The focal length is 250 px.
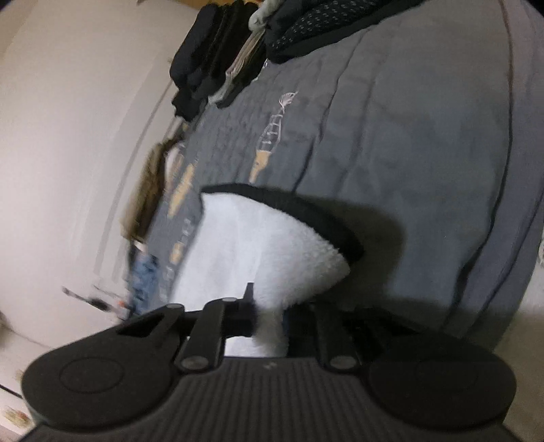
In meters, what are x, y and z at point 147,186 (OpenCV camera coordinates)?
(-0.743, -0.252, 1.399)

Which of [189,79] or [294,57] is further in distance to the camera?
[189,79]

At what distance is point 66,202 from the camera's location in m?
1.475

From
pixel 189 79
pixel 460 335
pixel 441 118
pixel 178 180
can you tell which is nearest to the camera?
pixel 460 335

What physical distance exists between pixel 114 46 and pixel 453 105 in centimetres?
218.1

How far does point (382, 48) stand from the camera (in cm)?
17.4

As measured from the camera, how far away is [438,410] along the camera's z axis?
33 mm

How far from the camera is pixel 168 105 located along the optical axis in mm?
1560

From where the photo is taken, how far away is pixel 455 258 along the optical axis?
0.097 metres

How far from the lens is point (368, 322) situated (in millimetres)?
75

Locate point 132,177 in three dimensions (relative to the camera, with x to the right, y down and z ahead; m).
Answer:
(-0.984, -0.365, 1.611)

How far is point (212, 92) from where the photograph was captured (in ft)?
2.254

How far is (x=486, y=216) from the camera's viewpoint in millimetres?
89

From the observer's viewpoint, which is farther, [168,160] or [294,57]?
[168,160]

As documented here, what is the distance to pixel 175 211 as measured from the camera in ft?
2.715

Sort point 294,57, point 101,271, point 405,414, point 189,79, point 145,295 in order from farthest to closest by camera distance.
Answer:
point 101,271 > point 145,295 > point 189,79 > point 294,57 > point 405,414

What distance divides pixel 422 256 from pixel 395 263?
0.053 ft

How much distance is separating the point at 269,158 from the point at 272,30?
25.1cm

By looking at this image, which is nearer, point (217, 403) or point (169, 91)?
point (217, 403)

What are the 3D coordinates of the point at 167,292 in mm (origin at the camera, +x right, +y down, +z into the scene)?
(-231, 146, 531)

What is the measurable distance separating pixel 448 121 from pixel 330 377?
0.148 meters

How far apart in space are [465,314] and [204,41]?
2.324ft

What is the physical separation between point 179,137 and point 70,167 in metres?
0.897
